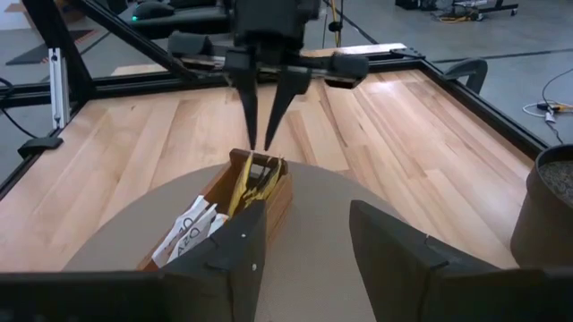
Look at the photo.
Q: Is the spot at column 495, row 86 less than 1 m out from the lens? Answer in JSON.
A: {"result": false}
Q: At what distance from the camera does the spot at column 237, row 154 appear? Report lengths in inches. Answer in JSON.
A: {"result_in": 13}
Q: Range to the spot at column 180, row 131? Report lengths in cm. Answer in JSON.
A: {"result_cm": 49}
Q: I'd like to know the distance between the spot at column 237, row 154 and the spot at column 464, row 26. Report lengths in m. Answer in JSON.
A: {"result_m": 4.54}
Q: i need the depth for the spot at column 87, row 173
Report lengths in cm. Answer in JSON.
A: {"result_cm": 42}
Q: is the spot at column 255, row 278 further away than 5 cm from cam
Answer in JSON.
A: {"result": true}
